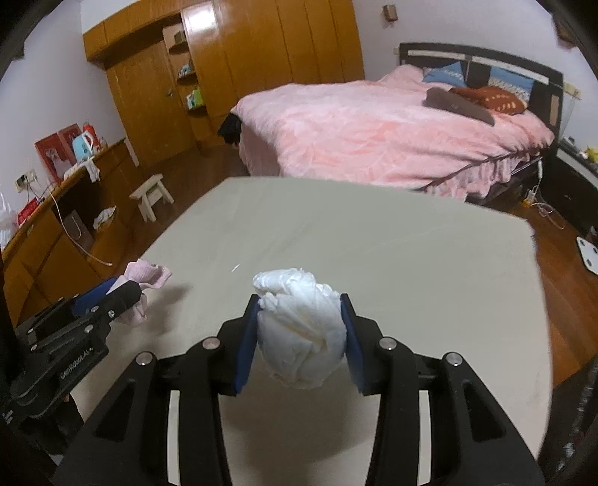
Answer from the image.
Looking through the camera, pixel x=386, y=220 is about two hundred seventy-eight millimetres away.
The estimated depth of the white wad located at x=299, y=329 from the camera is ninety-one millimetres.
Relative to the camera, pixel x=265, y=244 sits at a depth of two hundred eighty-three millimetres.
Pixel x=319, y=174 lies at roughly four hundred fifty-eight millimetres from the camera.
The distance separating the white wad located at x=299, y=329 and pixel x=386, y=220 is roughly two hundred twenty-seven millimetres.
